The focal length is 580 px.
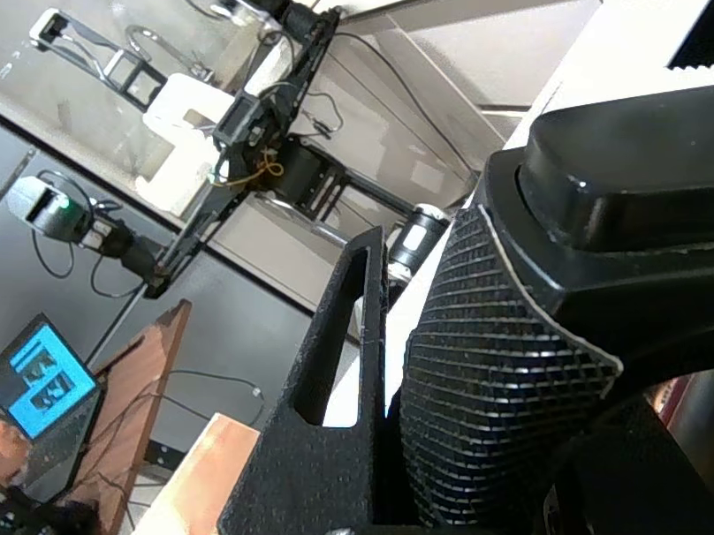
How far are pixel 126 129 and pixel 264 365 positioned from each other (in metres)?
0.82

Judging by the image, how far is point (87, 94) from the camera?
67.68 inches

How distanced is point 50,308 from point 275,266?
59.4 centimetres

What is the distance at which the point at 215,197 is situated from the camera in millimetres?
1281

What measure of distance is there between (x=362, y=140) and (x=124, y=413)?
0.93 metres

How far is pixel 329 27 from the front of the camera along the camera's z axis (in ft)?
4.42

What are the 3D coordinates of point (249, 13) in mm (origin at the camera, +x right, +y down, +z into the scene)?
(-244, -584, 1352)

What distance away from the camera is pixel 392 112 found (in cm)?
163.7

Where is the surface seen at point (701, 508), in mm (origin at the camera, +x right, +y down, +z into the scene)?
(43, 30, 68)

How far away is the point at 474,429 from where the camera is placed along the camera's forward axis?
62 millimetres

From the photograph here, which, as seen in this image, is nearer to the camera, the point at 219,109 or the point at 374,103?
the point at 219,109

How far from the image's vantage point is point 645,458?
3.00 inches

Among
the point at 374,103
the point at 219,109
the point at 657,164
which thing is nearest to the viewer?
the point at 657,164

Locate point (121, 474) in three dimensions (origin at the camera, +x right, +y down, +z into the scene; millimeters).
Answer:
(-383, 339, 958)

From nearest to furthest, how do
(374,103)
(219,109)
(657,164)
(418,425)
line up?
(657,164) → (418,425) → (219,109) → (374,103)

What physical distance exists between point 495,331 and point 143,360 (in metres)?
1.22

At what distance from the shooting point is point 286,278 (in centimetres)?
177.3

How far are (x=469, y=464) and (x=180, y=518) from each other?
310 mm

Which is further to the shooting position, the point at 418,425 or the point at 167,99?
the point at 167,99

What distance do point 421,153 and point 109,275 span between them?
0.93 metres

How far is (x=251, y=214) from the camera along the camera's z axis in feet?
5.51

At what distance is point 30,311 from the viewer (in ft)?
4.84

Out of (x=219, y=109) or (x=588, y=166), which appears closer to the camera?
(x=588, y=166)
